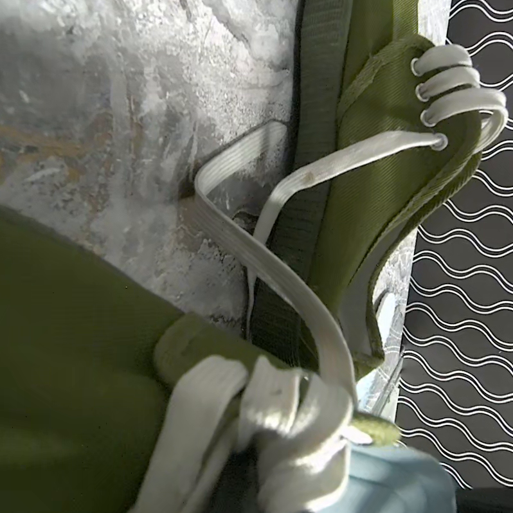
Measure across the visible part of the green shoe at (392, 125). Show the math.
Actual size ≈ 9.2 cm
Edge pixels: (300, 106), (486, 145)
Size in pixels = √((486 − 300)² + (145 − 106)²) = 190 px
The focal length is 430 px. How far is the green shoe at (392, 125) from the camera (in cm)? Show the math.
Depth = focal length × actual size ÷ size in pixels = 430 × 9.2 ÷ 190 = 20.8 cm
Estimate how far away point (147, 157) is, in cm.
15.3
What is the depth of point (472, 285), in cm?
64.7
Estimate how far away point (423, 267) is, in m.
0.68
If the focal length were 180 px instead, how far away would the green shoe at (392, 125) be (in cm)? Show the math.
Depth = focal length × actual size ÷ size in pixels = 180 × 9.2 ÷ 190 = 8.7 cm
